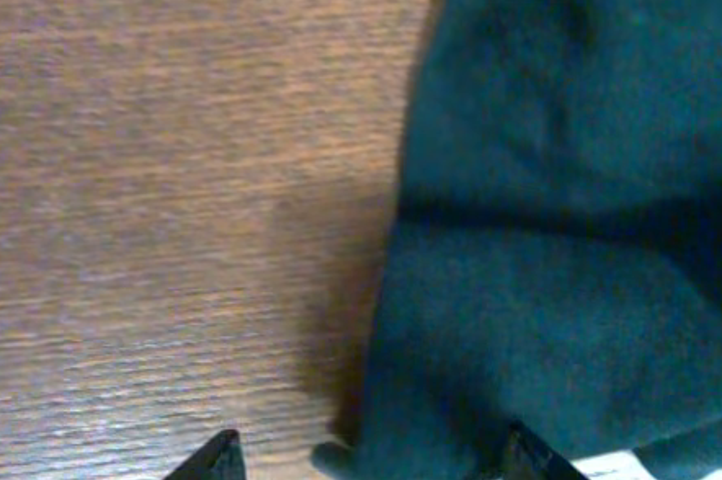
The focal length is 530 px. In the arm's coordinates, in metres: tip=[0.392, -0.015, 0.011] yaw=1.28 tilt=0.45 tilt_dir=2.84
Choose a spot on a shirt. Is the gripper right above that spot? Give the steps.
Shirt: pixel (623, 219)
Going straight down, the gripper lands at: (374, 436)
Offset right in the picture ~ 0.051 m
Offset up in the picture ~ 0.043 m
Picture right, in the arm's axes = (cos(yaw), sin(yaw)) = (cos(1.28), sin(1.28)) = (0.287, 0.958)
Picture up, in the arm's axes = (-sin(yaw), cos(yaw)) = (-0.958, 0.287)
Move = offset right * picture right + offset up * picture up = 0.051 * (0.287, 0.958) + 0.043 * (-0.958, 0.287) = (-0.027, 0.061) m
New position = tip + move = (0.392, -0.015) + (-0.027, 0.061) = (0.365, 0.046) m
Length of the move = sqrt((-0.027)**2 + 0.061**2) = 0.067 m
Lined up (within 0.02 m)? 0.067 >= 0.02, so no
